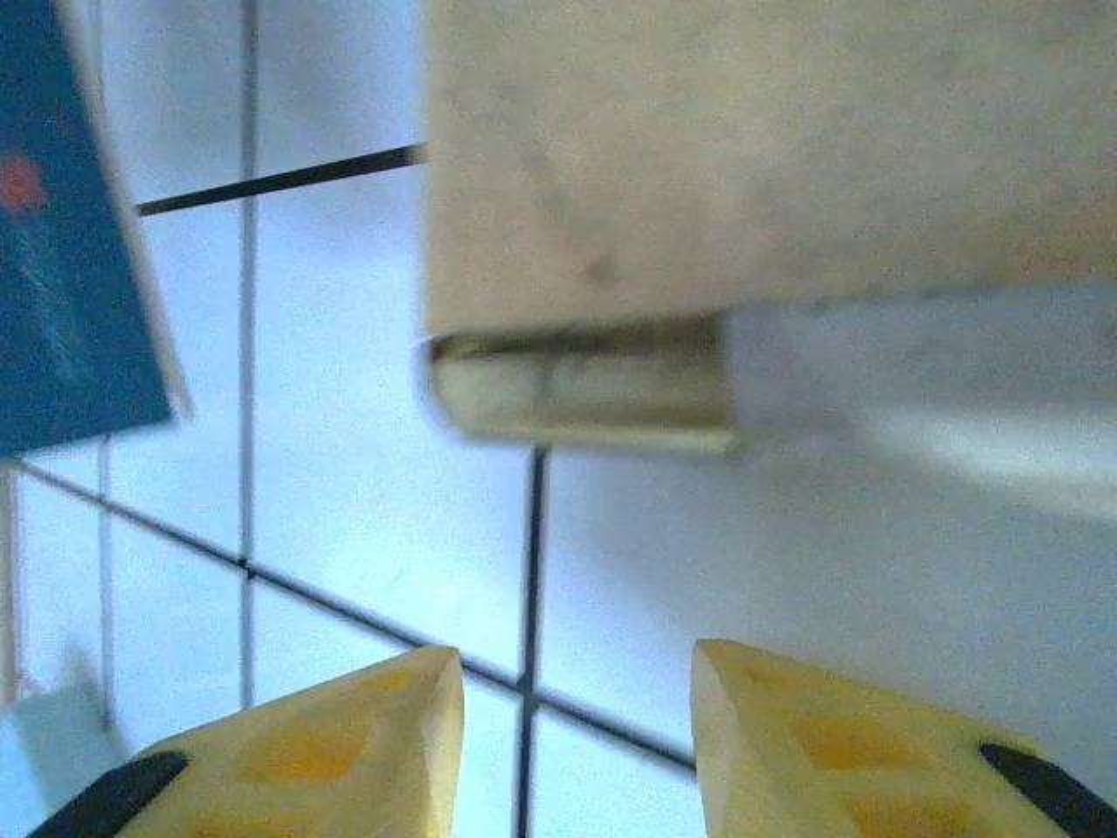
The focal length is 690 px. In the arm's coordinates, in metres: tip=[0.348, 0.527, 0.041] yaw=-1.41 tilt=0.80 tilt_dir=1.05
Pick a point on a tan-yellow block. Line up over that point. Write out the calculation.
Tan-yellow block: at (768, 157)
Where the gripper would land: (650, 644)
Gap right in the image ≈ 0.041 m
Gap up in the image ≈ 0.052 m
Image right, in the arm's axes = (cos(yaw), sin(yaw)) = (cos(-1.41), sin(-1.41)) = (0.160, -0.987)
Image up, in the arm's axes = (-sin(yaw), cos(yaw)) = (0.987, 0.160)
Move = gap right · image right + gap up · image up = 0.041 · (0.160, -0.987) + 0.052 · (0.987, 0.160) = (0.058, -0.032) m
Goal = tip + move = (0.348, 0.527) + (0.058, -0.032) = (0.406, 0.495) m
Length of the move = √(0.058² + (-0.032)²) = 0.066 m
Lined up before moving (within 0.02 m)? 0.066 ≥ 0.02, so no
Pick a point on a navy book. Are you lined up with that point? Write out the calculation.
Navy book: at (70, 262)
Where the gripper would land: (650, 644)
Gap right in the image ≈ -0.060 m
Gap up in the image ≈ 0.060 m
Image right, in the arm's axes = (cos(yaw), sin(yaw)) = (cos(-1.41), sin(-1.41)) = (0.160, -0.987)
Image up, in the arm's axes = (-sin(yaw), cos(yaw)) = (0.987, 0.160)
Move = gap right · image right + gap up · image up = -0.060 · (0.160, -0.987) + 0.060 · (0.987, 0.160) = (0.050, 0.069) m
Goal = tip + move = (0.348, 0.527) + (0.050, 0.069) = (0.398, 0.596) m
Length of the move = √(0.050² + 0.069²) = 0.085 m
Lined up (within 0.02 m)? 0.085 ≥ 0.02, so no
